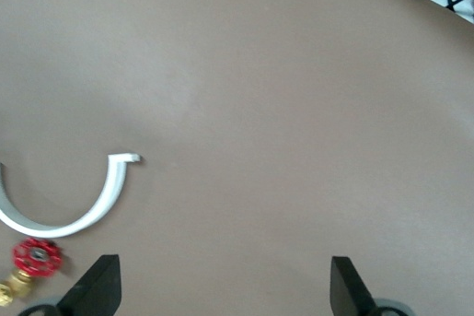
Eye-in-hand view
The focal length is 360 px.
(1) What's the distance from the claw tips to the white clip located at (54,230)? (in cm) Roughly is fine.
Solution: 32 centimeters from the fingertips.
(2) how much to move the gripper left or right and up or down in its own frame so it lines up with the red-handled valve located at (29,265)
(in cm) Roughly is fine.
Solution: Move 22 centimeters to the left and 9 centimeters down.
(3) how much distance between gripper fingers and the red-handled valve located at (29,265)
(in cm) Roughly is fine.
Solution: Roughly 32 centimeters.
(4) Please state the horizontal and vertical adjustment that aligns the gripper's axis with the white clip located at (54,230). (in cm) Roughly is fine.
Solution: In the end effector's frame, pointing the fingers straight at the white clip located at (54,230) calls for a shift of 21 centimeters to the left and 6 centimeters down.
